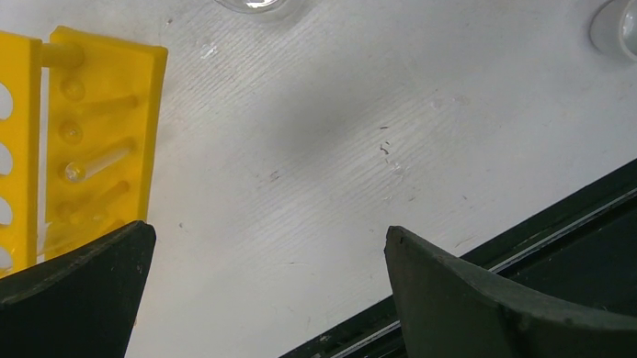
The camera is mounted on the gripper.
The Euclidean distance from the gripper fingertips to the white cup @ <631, 33> is 27.1 cm.
